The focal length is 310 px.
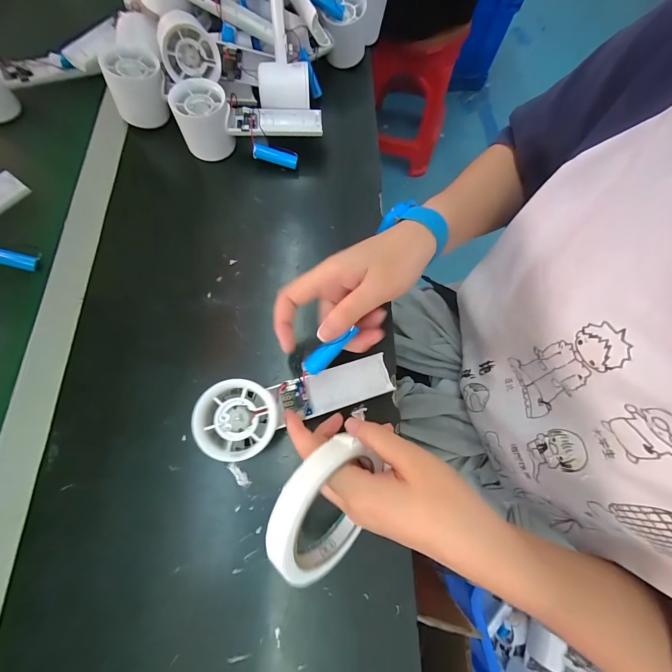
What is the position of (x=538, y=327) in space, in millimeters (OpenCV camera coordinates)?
(161, -7, 250)

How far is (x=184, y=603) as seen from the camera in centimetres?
23.7

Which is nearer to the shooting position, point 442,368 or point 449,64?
point 442,368

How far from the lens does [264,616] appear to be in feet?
0.78

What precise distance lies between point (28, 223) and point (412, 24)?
4.229ft

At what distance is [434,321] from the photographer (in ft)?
1.47

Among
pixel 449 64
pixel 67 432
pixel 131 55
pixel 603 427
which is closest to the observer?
pixel 603 427

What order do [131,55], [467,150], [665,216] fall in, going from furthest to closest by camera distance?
[467,150], [131,55], [665,216]

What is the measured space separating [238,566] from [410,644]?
14.3 cm

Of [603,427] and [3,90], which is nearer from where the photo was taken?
[603,427]

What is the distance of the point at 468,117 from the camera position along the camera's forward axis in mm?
1486

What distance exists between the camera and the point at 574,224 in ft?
0.72

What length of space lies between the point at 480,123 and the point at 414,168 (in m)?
0.56

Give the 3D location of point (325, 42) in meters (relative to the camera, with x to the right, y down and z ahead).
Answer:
(-0.012, -0.317, 0.339)

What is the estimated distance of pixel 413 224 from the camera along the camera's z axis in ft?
0.80

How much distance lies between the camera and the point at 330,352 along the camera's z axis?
237 millimetres

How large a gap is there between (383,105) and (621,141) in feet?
5.38

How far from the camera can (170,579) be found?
0.24 metres

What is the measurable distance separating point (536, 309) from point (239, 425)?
0.819ft

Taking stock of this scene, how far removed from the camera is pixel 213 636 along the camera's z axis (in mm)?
232

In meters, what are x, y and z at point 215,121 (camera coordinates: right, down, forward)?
(-0.127, -0.227, 0.332)

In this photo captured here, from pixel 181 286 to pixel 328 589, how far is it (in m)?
0.30

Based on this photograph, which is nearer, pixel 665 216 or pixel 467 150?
pixel 665 216
